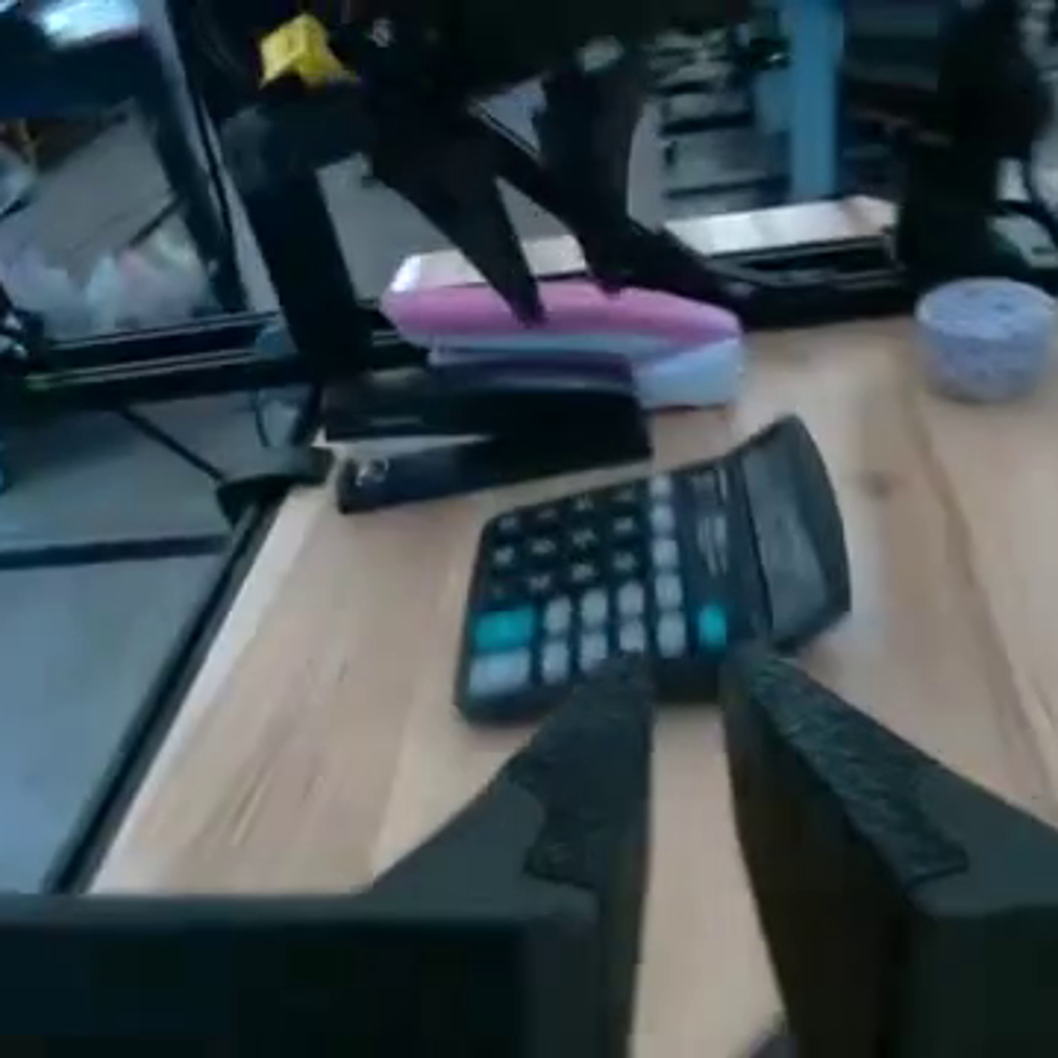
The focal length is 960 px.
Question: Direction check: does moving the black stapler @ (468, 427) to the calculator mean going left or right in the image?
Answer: Right

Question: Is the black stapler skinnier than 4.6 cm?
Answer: No

